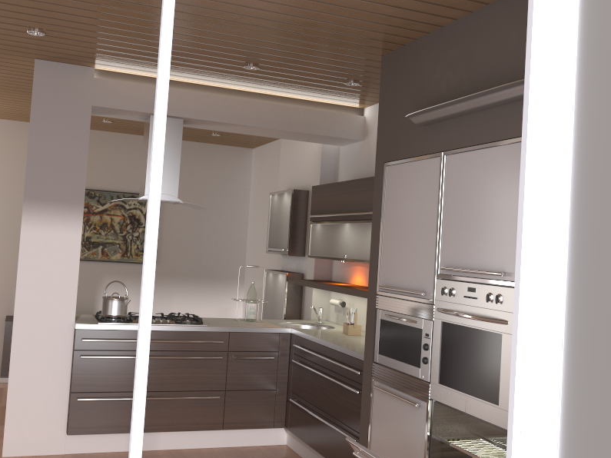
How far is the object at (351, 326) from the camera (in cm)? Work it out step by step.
Edges: (355, 310), (355, 335)
True span ≈ 19.1 cm
Span in pixels = 335 - 310 = 25 px
Focal length ≈ 680 px
Distance from the camera = focal length × true span / span in pixels = 680 × 19.1 / 25 = 519.5 cm
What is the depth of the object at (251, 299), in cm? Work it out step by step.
Edges: (252, 282), (250, 321)
True span ≈ 31.6 cm
Span in pixels = √((252 - 250)² + (321 - 282)²) = 39 px
Distance from the camera = focal length × true span / span in pixels = 680 × 31.6 / 39 = 551.0 cm
